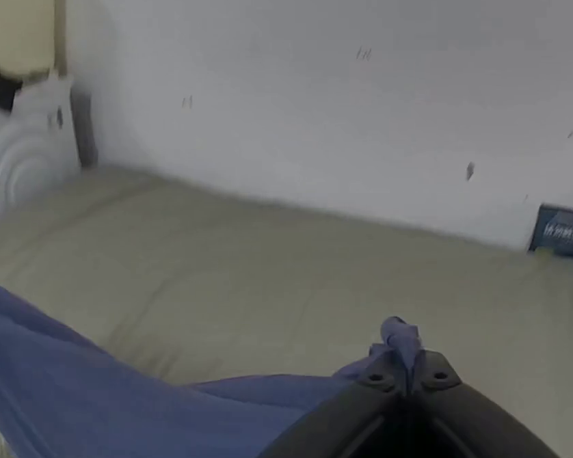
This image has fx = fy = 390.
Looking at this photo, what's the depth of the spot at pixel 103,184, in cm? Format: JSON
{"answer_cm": 159.2}

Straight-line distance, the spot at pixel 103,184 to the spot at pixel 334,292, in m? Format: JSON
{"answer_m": 1.177}

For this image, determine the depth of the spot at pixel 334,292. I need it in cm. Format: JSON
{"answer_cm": 91.1}

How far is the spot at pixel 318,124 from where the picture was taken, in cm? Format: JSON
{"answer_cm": 115.3}

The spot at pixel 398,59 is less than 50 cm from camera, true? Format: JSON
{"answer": false}

